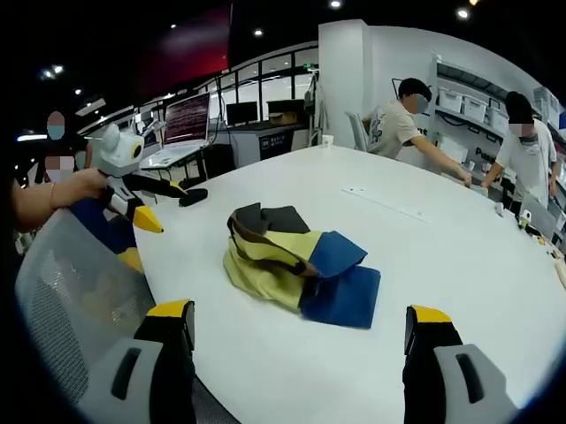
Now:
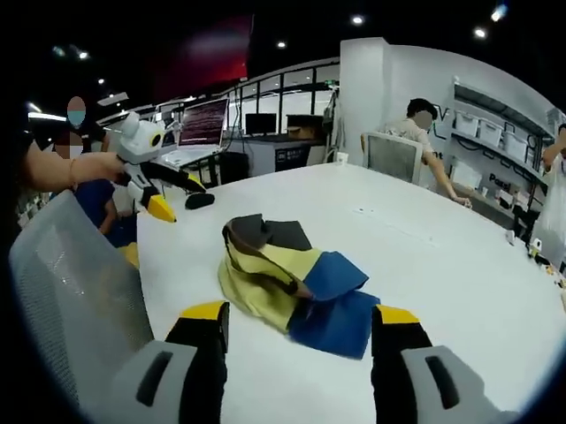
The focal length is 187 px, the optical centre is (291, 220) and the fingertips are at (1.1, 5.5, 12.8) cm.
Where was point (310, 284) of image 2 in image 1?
[315, 263]
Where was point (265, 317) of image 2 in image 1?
[276, 299]
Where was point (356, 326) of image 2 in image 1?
[361, 298]
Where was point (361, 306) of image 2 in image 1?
[363, 279]
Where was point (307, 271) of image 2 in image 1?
[310, 252]
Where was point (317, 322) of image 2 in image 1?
[326, 298]
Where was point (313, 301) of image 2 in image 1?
[320, 278]
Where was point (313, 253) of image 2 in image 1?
[313, 235]
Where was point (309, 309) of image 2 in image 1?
[316, 287]
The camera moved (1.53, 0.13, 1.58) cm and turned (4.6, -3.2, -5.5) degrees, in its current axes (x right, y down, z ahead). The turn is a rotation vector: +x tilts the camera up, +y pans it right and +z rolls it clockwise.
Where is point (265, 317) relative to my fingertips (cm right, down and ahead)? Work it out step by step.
Same point in image 1: (276, 299)
Lens distortion: small
Without the rotation = (276, 299) rotated by (-4.6, 3.2, 5.5) degrees = (278, 316)
Disparity in x = 278 - 265 = 13 px
Pixels from centre = 278 - 291 = -13 px
Depth = (focal length × move right - pixels from centre × move ahead) / disparity = (187 × 1.53 - (-13) × 1.58) / 13 = (286.11 - (-20.54)) / 13 = 306.65 / 13 = 23.6 cm
Right of the camera ≈ -3.6 cm
Down from the camera ≈ 13.6 cm
From the fingertips = (right, down, depth) - fingertips = (-3.6, 13.6, 23.6) - (1.1, 5.5, 12.8) = (-4.7, 8.1, 10.8) cm
Would closing now pinch that exact spot? no
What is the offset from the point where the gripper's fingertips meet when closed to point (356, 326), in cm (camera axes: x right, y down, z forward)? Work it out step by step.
Same point in image 1: (361, 298)
Lens distortion: too large to triangulate
Estimated depth ≈ 20.9 cm
Right of the camera ≈ 8.7 cm
Down from the camera ≈ 14.0 cm
From the fingertips = (right, down, depth) - fingertips = (8.7, 14.0, 20.9) - (1.1, 5.5, 12.8) = (7.6, 8.5, 8.1) cm
Would closing now pinch that exact spot? no
